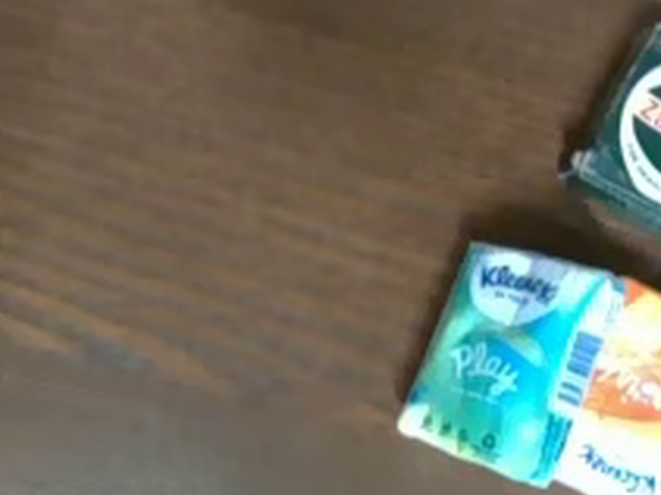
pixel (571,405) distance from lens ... 35 centimetres
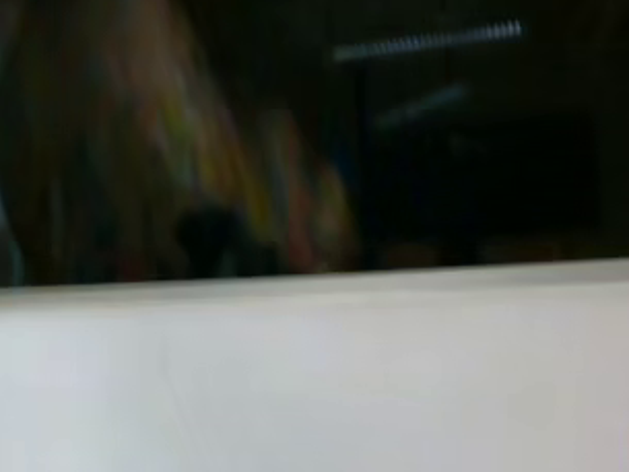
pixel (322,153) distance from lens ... 77 centimetres
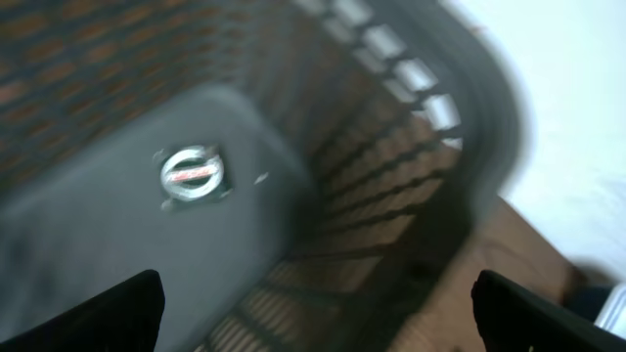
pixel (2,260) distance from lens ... 29 centimetres
